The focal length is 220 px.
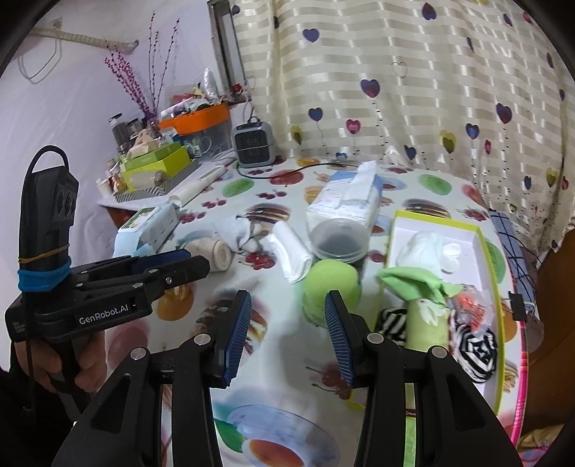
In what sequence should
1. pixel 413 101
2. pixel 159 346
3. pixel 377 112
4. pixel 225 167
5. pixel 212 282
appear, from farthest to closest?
pixel 225 167 → pixel 377 112 → pixel 413 101 → pixel 212 282 → pixel 159 346

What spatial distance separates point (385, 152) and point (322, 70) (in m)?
0.33

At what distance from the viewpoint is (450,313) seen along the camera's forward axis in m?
0.17

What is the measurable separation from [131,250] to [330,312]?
375 mm

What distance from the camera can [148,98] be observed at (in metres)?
0.75

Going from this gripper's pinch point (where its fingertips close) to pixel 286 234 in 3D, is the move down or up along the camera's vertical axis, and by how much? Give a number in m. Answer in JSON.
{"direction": "up", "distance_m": 0.045}

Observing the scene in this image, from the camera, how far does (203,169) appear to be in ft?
2.45

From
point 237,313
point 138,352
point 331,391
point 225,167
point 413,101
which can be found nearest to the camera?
point 138,352

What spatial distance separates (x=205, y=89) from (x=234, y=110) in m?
0.16

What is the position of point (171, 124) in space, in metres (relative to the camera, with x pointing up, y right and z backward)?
(0.465, -0.459, -0.710)

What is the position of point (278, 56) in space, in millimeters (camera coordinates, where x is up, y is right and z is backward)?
(583, -24, -516)

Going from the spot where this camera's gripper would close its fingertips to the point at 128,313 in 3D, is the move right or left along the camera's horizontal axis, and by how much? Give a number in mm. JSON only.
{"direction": "left", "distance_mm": 91}

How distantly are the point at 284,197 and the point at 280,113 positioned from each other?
0.39 metres

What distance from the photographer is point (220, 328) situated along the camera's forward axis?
85mm

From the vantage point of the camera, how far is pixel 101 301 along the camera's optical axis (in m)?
0.08

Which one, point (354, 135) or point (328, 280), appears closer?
point (328, 280)

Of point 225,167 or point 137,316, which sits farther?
point 225,167

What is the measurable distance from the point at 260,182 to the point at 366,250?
379mm

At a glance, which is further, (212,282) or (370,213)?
(212,282)

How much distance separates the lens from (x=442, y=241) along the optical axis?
22.3 cm

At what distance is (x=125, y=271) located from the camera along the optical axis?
0.17m

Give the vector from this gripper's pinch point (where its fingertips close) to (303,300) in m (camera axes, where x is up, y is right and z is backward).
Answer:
(-0.025, 0.017, -0.092)

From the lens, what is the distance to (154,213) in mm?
389

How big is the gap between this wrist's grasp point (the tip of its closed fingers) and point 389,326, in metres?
0.12

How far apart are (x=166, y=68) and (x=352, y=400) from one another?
4.101 feet

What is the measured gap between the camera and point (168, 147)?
0.67m

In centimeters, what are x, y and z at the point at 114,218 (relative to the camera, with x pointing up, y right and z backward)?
(12.5, -96.3, -95.8)
